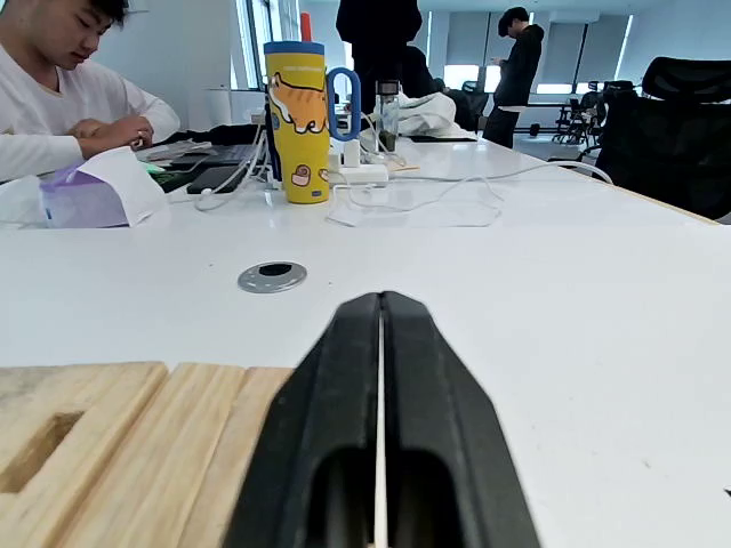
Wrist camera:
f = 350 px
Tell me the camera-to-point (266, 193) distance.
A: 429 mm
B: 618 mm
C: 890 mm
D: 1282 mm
B
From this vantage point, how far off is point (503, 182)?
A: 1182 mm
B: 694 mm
B
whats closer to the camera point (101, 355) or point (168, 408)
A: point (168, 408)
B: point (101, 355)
A
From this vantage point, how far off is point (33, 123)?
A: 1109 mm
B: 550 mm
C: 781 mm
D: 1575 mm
C
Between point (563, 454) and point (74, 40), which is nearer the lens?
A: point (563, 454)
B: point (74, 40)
A
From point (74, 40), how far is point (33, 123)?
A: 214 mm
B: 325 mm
A
